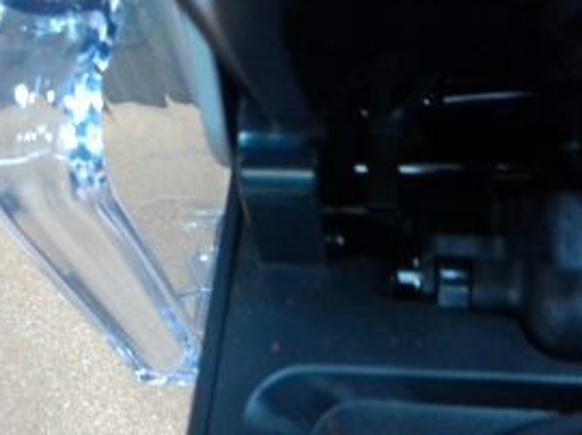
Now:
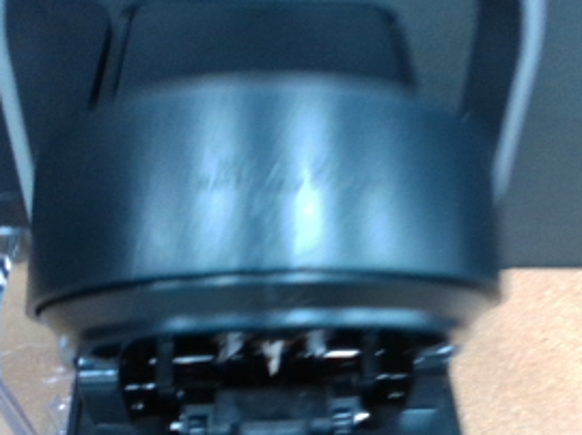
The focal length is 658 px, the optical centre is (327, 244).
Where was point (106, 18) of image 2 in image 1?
out of view
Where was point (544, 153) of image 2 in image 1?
out of view
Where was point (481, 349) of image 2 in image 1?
out of view
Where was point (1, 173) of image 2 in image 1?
out of view
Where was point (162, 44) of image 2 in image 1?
out of view
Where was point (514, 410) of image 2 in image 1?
out of view
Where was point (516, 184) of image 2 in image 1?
out of view
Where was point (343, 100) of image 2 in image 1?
out of view
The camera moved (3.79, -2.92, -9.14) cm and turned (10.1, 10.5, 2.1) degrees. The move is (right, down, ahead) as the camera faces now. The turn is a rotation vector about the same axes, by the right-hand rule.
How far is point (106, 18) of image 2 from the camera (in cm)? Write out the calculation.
In image 1: out of view, so can't triangulate
Depth ≈ 26.8 cm
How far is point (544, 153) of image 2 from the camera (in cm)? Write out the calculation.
In image 1: out of view, so can't triangulate
Depth ≈ 47.6 cm
